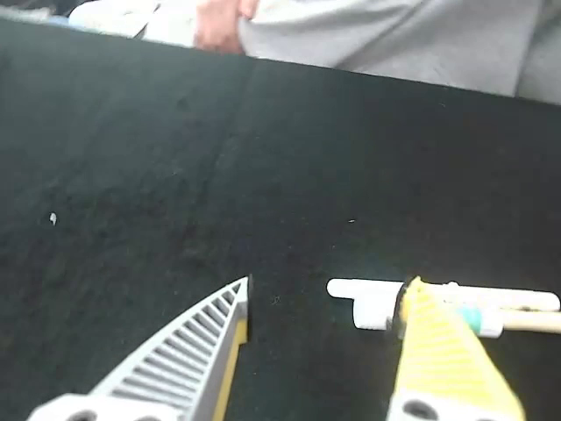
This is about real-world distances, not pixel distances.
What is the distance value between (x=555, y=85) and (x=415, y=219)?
318 mm

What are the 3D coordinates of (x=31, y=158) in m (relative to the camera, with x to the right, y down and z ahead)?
(-0.185, -0.037, 0.307)

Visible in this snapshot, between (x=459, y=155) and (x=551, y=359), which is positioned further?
(x=459, y=155)

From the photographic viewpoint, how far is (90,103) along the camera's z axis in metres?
0.357

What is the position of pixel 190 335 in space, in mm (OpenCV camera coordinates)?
(-20, 32, 100)

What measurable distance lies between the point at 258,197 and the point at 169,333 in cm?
20.7

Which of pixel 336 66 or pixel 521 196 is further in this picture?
pixel 336 66

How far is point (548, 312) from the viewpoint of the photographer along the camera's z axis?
0.249 metres

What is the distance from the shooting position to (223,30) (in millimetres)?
519

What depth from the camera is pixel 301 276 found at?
0.854 ft

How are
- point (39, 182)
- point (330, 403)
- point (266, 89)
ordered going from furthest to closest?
1. point (266, 89)
2. point (39, 182)
3. point (330, 403)

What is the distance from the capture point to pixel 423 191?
0.323 metres

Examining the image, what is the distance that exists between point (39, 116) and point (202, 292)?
0.222 metres

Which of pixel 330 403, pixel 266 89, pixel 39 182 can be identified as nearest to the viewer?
pixel 330 403

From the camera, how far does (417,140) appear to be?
1.212 feet

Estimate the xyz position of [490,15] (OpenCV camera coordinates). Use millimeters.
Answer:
(224, -196, 408)

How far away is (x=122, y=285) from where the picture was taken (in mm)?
245

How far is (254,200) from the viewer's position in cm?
30.0

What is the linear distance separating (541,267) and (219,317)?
0.268 m

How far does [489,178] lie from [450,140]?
0.053m

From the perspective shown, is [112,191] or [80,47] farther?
[80,47]

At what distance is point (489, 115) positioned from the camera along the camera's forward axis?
0.411m

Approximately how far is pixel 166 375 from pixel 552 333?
0.259 metres
